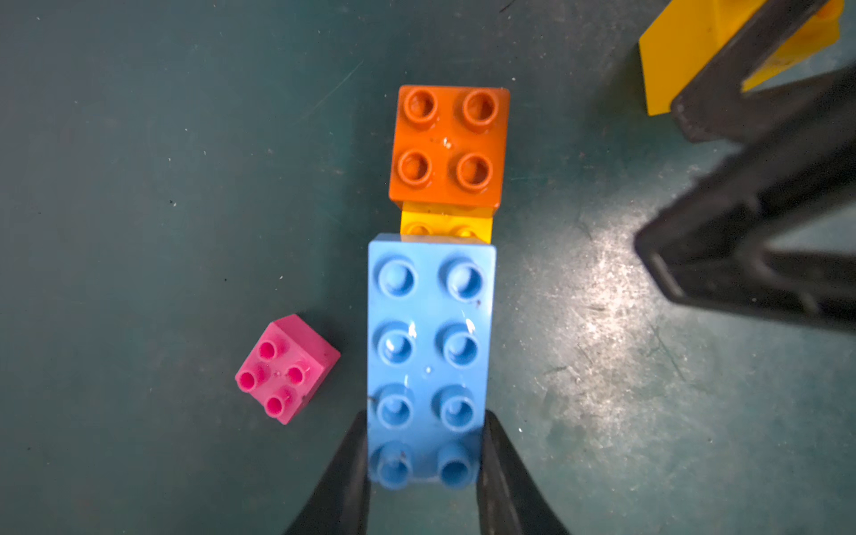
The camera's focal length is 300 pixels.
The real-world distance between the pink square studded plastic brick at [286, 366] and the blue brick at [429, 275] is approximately 0.089 m.
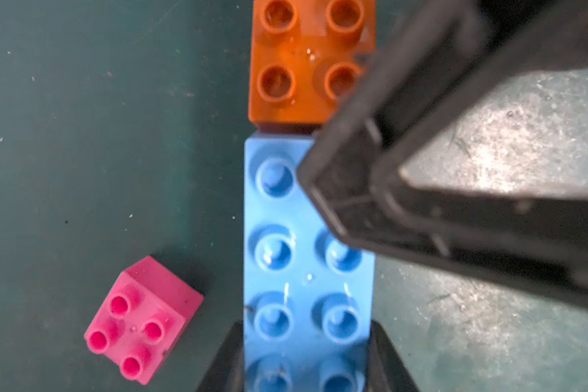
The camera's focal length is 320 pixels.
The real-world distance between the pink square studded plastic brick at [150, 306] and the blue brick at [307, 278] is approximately 0.077 m.
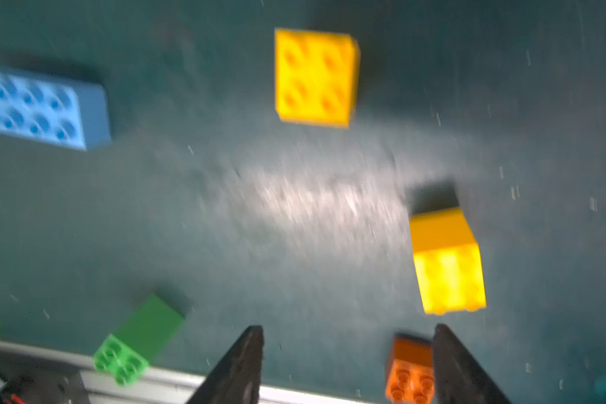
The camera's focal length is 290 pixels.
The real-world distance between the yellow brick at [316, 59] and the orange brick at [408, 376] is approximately 0.203 m.
